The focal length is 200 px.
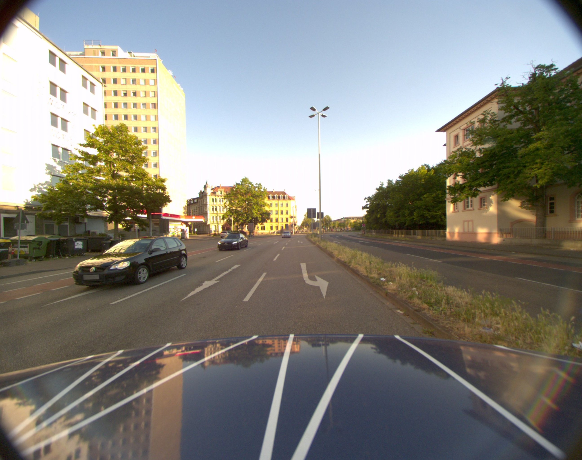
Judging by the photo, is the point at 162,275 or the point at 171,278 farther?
the point at 162,275

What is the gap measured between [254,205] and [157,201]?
3682cm

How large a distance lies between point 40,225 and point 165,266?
1928cm

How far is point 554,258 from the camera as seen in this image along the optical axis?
11060 mm

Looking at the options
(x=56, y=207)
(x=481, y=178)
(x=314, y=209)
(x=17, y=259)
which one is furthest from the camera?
(x=314, y=209)

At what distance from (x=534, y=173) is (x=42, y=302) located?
2234 centimetres

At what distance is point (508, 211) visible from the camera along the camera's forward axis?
17.3m

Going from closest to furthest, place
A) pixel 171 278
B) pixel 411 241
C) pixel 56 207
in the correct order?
pixel 171 278 < pixel 56 207 < pixel 411 241

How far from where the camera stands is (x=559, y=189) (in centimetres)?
1618

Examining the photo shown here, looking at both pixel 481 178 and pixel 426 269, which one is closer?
pixel 426 269

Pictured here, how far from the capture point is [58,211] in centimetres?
1626

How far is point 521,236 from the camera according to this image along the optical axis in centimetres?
1726

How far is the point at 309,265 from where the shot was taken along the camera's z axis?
373 inches

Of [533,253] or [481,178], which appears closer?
[533,253]

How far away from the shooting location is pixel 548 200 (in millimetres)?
17199

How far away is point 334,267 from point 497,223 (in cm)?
1793

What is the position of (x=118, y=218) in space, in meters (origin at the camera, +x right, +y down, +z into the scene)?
(-15.17, -1.19, 17.89)

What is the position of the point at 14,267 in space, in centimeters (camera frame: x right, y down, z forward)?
(-1431, 183, 1052)

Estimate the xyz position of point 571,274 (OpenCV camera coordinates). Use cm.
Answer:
(988, 148, 723)

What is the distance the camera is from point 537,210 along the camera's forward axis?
15.3m

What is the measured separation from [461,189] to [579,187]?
243 inches

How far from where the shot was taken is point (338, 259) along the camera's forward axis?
32.2 feet

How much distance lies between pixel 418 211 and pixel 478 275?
24516 millimetres
